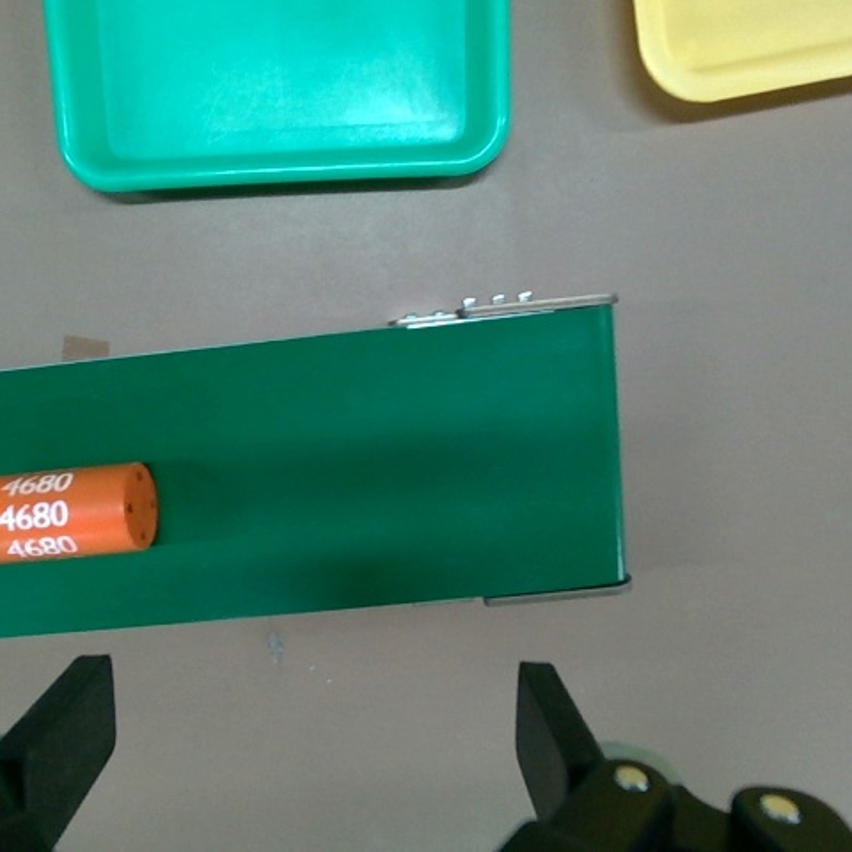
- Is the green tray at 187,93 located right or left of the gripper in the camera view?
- Left
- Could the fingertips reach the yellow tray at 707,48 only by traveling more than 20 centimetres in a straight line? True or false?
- True
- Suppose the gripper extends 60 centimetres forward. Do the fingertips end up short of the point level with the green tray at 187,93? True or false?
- False
